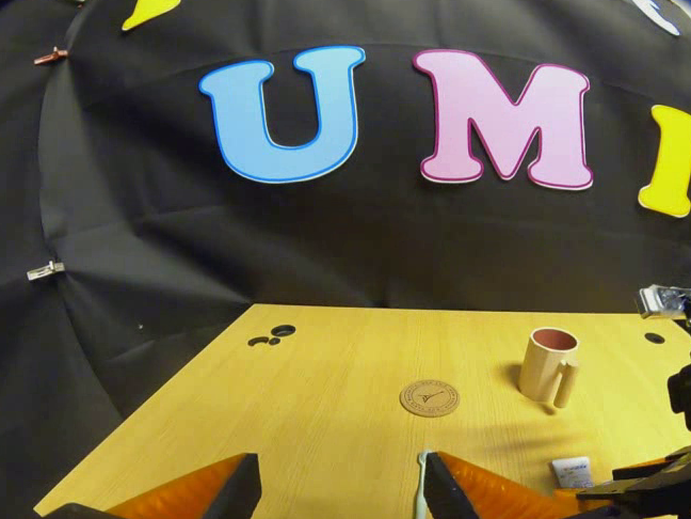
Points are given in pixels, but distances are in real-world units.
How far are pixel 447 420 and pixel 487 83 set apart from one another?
648mm

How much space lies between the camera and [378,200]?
26.18 inches

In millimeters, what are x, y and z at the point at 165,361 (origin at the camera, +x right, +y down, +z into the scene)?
(-454, 274, 737)

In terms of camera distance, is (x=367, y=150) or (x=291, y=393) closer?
(x=291, y=393)

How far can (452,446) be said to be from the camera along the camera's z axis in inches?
13.56

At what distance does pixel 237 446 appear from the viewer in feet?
1.172

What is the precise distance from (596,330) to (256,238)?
0.787 m

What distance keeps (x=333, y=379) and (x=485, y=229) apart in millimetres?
441

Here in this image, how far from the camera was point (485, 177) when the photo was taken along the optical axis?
0.609 metres

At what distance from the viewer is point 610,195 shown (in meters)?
0.553

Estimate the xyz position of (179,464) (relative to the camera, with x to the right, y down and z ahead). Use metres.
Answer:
(-0.210, 0.277, 0.315)

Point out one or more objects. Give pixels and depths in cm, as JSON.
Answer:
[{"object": "cup", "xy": [550, 365], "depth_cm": 39.3}, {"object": "coaster", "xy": [429, 397], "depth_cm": 44.9}, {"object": "pale green toothbrush", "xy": [418, 514], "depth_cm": 24.5}]

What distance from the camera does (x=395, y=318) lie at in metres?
0.733

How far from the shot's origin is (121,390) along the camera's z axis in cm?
65.8

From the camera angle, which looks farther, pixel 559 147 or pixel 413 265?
pixel 413 265

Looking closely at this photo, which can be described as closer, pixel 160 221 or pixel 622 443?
pixel 622 443

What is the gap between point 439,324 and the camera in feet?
2.270

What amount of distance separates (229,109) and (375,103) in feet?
0.952
